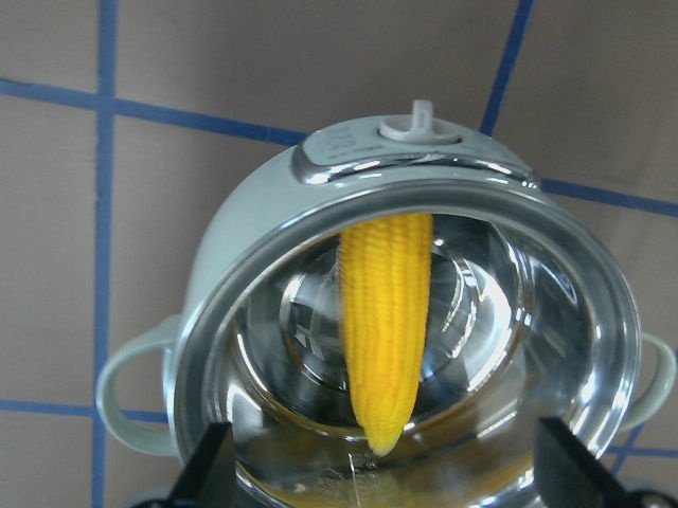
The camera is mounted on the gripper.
- how far away is the pot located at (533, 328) from the camera in this shot
Measure in cm.
- 29.9 cm
- Which direction and how far sideways to align the fingertips with the pot? Measure in cm.
- right: 10.4 cm
